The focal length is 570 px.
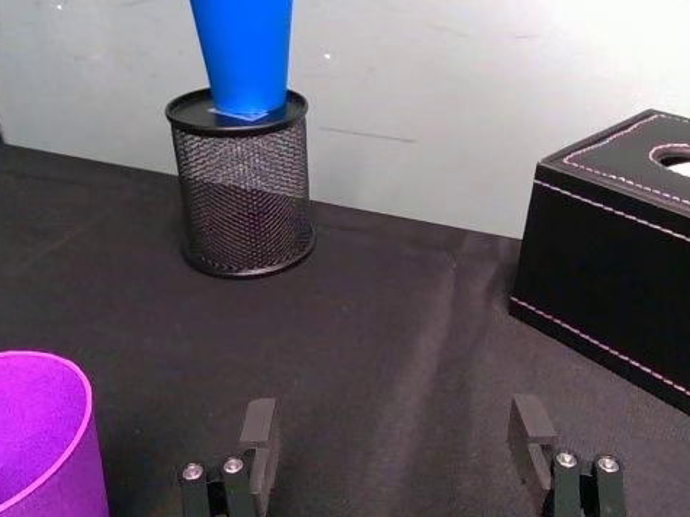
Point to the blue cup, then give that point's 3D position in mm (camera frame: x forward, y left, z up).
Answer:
(241, 32), at (303, 56, 122)

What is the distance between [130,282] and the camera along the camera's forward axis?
354mm

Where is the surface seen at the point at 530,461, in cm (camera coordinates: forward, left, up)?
(14.5, -4.7, -5.1)

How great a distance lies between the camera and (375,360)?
297 millimetres

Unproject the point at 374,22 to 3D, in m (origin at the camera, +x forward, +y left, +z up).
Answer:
(0.617, -0.032, 0.260)

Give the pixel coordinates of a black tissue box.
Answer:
[680,276]

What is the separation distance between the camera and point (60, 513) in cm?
14.7

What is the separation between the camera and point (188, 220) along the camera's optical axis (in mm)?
356

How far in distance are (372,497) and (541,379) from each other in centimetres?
10.8

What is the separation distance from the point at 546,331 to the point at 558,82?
360 mm

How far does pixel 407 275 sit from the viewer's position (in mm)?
362

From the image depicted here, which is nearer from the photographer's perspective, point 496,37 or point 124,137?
point 496,37

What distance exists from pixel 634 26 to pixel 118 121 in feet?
2.266

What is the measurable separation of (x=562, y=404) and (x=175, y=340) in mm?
200

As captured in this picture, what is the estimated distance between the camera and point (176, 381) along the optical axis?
0.933 feet

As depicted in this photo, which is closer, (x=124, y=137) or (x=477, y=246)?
(x=477, y=246)

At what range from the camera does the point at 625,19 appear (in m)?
0.521

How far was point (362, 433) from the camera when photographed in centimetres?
25.8

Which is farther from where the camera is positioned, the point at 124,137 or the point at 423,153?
the point at 124,137
